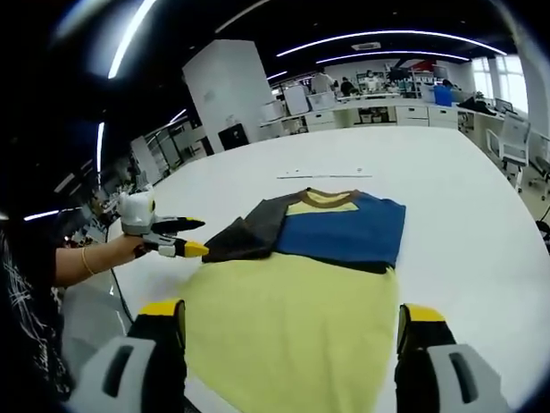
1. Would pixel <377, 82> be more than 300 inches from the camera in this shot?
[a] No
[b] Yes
a
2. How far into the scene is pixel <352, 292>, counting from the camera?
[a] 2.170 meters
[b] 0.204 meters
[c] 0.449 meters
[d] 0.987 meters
b
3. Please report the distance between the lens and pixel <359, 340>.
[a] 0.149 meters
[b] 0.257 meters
a
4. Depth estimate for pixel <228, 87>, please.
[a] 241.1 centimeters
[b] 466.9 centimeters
a
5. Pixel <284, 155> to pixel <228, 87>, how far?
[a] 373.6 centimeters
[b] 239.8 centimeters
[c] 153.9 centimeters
b
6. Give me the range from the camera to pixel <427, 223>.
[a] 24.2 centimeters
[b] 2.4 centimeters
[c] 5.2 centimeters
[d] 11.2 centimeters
a
